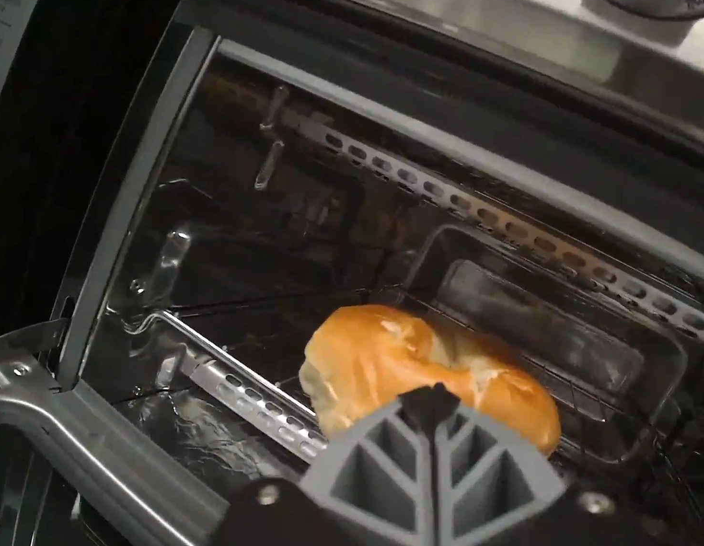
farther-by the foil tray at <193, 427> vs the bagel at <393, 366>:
0.109m.
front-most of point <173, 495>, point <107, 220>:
Point <173, 495>.
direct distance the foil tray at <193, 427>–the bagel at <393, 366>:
0.153m.
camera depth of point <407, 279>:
0.450m.
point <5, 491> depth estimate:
0.215m.
